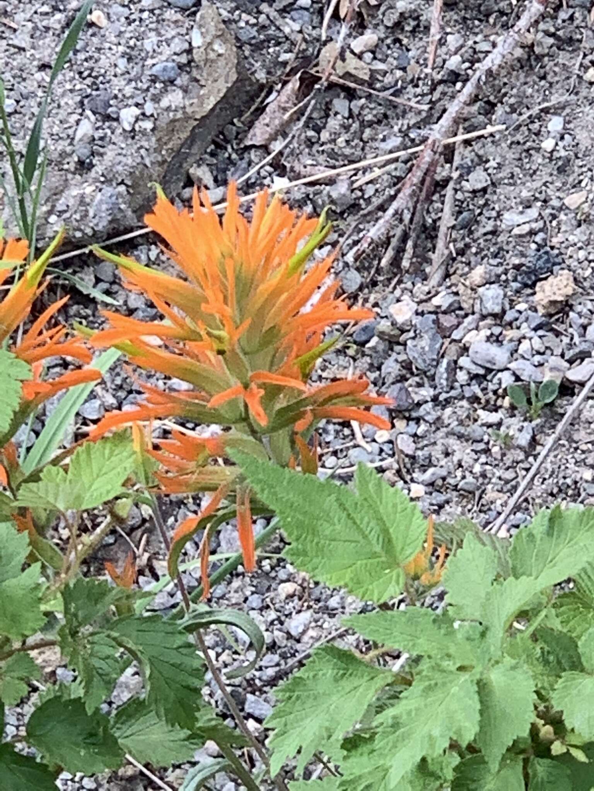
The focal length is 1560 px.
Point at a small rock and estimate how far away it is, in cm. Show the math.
Pixel: (425, 344)
Opposite edges: (421, 370), (428, 316)
Apparent size = sqrt((428 - 421)**2 + (370 - 316)**2) = 54 px
Actual size ~ 1.5 cm
Distance = focal length * actual size / apparent size = 1560 * 1.5 / 54 = 43.3 cm
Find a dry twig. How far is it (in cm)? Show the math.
Pixel: (444, 227)
Opposite edges: (435, 287), (458, 143)
Apparent size = sqrt((458 - 435)**2 + (287 - 143)**2) = 146 px
Actual size ~ 4.2 cm
Distance = focal length * actual size / apparent size = 1560 * 4.2 / 146 = 44.9 cm
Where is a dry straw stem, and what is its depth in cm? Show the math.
Pixel: (285, 187)
Opposite edges: (51, 260), (500, 124)
Apparent size = sqrt((500 - 51)**2 + (260 - 124)**2) = 469 px
Actual size ~ 13.9 cm
Distance = focal length * actual size / apparent size = 1560 * 13.9 / 469 = 46.2 cm
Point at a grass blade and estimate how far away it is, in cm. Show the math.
Pixel: (63, 417)
Opposite edges: (25, 472), (112, 349)
Apparent size = sqrt((112 - 25)**2 + (472 - 349)**2) = 151 px
Actual size ~ 3.7 cm
Distance = focal length * actual size / apparent size = 1560 * 3.7 / 151 = 38.2 cm
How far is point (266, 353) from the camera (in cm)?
28.4
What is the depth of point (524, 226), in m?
0.443
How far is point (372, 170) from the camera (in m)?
0.460
